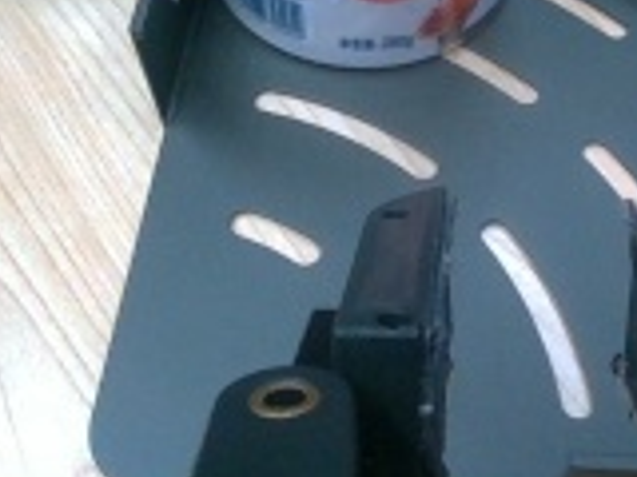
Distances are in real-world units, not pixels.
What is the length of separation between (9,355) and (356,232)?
0.288 feet

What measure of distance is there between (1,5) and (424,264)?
226 mm

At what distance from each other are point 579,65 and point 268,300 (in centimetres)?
11.6

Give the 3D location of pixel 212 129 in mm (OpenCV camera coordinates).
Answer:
(-28, -30, 247)

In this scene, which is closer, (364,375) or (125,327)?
(364,375)

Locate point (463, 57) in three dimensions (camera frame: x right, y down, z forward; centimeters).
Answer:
(4.4, -5.5, 25.7)

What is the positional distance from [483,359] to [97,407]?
91mm

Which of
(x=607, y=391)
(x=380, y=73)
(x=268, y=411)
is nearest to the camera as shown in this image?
(x=268, y=411)

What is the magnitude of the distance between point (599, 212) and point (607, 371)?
0.046m

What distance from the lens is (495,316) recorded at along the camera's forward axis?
0.698ft

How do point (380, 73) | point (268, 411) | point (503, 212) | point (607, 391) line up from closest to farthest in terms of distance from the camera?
point (268, 411)
point (607, 391)
point (503, 212)
point (380, 73)

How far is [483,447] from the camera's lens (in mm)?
197

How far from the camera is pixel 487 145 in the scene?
0.239 m

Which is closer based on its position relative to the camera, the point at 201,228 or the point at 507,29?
the point at 201,228

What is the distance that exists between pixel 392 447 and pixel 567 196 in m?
0.163

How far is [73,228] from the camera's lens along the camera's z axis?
0.236 m

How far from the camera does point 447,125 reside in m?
0.243

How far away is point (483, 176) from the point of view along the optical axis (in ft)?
0.767

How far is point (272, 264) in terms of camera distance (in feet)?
0.738

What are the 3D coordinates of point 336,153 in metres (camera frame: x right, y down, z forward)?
(0.006, -0.024, 0.241)

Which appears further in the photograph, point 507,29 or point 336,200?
point 507,29

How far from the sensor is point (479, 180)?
23.3cm

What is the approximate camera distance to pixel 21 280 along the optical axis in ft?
0.752
